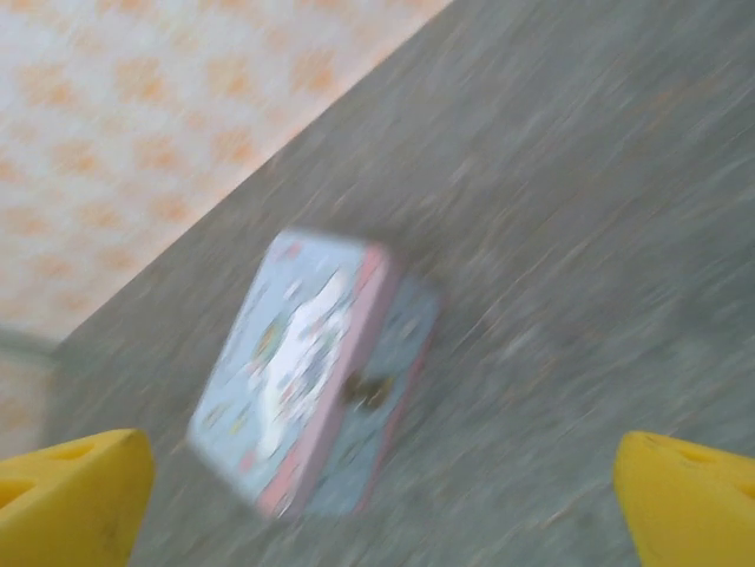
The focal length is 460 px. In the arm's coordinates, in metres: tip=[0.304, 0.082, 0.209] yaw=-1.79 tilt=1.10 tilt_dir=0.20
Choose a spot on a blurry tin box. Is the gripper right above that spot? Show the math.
Blurry tin box: pixel (313, 372)
Spot straight below the gripper: (627, 495)
Offset right in the image ≈ -0.148 m
Offset up in the image ≈ 0.074 m
Image right, in the arm's axes = (cos(yaw), sin(yaw)) = (cos(-1.79), sin(-1.79)) = (-0.217, -0.976)
Image up, in the arm's axes = (-sin(yaw), cos(yaw)) = (0.976, -0.217)
Move = offset right × image right + offset up × image up = -0.148 × (-0.217, -0.976) + 0.074 × (0.976, -0.217) = (0.104, 0.128) m
Goal = tip + move = (0.304, 0.082) + (0.104, 0.128) = (0.408, 0.210) m
Length of the move = √(0.104² + 0.128²) = 0.165 m
Lined up (within 0.02 m)? 0.165 ≥ 0.02, so no
